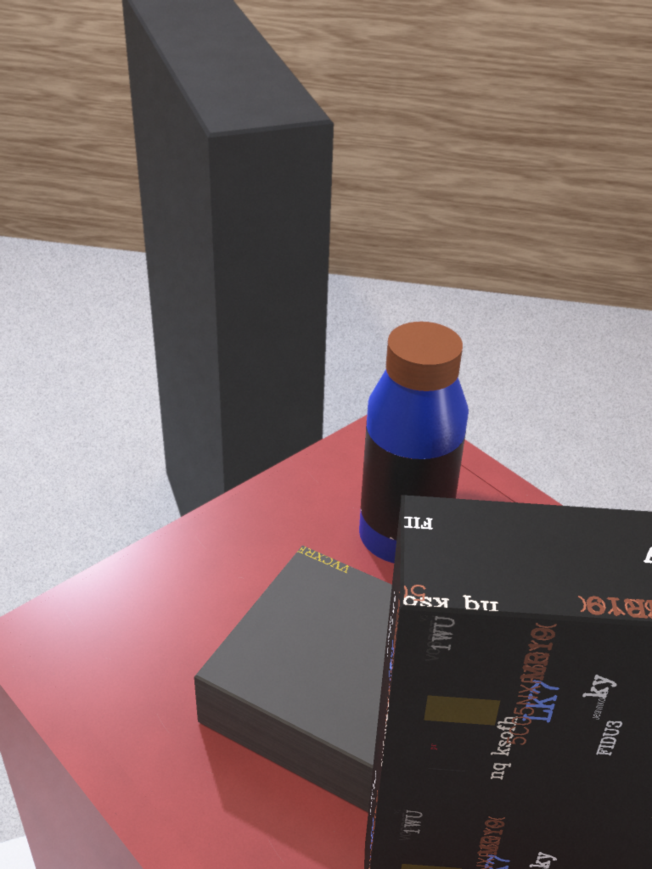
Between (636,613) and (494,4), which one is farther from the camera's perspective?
(494,4)

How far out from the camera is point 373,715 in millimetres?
372

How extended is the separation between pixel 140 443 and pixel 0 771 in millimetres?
862

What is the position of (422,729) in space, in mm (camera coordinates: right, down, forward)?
(24, 73, 258)

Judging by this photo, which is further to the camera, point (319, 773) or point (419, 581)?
point (319, 773)

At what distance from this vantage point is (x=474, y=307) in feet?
9.481

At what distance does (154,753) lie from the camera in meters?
0.392

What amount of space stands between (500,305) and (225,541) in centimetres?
251.8

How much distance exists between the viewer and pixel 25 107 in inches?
111.48

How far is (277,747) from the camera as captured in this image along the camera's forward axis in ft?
1.252

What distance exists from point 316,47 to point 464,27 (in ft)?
1.212

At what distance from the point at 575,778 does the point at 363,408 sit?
2.270 meters

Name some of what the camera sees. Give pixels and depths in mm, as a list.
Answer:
- bottle (412,429): 420 mm

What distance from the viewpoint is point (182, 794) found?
379 mm

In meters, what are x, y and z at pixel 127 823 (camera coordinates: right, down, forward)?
(-0.070, 0.138, 0.369)

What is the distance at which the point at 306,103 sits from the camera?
1.321m

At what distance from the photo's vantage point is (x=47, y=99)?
2807mm
